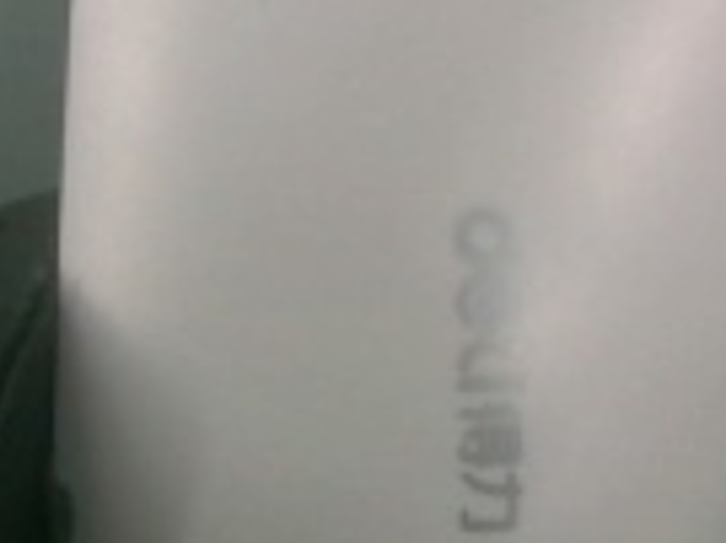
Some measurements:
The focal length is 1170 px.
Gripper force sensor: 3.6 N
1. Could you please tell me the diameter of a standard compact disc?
About 12 centimetres.
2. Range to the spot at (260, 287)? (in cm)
Looks like 7.9 centimetres.
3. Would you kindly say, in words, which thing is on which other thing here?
Grey lettering is on a smooth, pale surface.
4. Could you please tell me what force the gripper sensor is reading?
The gripper force sensor reads 3.6 N.
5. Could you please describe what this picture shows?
It is a blurry close-up of a smooth, pale grey-white surface with grey lettering running down it, and a dark greenish area along the left edge.
